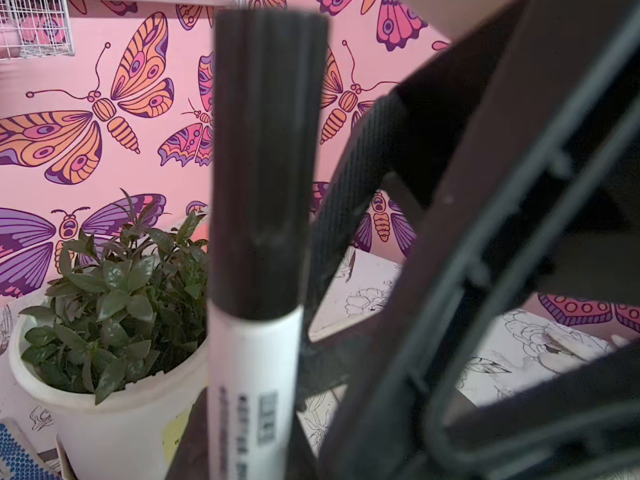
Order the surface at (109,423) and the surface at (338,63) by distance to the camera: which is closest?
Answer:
surface at (109,423)
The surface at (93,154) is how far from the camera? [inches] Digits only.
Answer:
19.5
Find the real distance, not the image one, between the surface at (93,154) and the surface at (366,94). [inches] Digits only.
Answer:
18.3
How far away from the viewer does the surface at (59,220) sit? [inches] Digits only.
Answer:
18.8
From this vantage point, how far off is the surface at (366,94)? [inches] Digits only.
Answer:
24.2
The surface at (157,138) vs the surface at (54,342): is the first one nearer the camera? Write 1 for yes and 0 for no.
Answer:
0
